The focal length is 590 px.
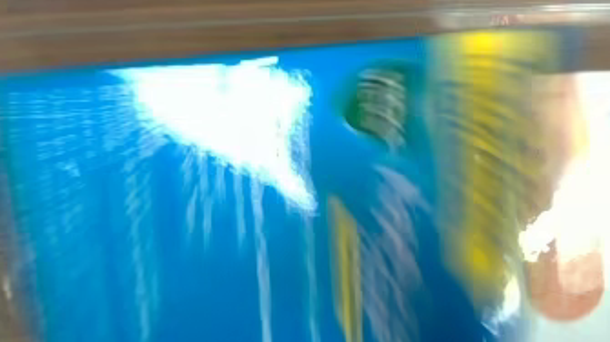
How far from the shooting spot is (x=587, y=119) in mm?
133

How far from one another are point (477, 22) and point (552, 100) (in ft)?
0.184

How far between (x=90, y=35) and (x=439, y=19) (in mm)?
99

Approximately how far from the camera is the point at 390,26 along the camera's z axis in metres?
0.174

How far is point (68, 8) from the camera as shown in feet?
0.514

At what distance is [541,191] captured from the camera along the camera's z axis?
127 mm

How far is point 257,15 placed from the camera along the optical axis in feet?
0.546

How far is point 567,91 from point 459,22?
0.178 feet

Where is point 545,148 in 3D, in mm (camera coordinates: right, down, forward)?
(52, -5, 130)

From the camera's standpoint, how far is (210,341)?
97 millimetres

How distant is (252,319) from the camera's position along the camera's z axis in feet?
0.324

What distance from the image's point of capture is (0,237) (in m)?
0.144

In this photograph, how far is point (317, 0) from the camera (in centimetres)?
17.1

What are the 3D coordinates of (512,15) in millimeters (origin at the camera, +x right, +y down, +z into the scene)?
(63, -47, 183)

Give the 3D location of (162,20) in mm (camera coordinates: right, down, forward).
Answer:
(-38, -40, 161)

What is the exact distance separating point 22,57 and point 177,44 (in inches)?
1.55
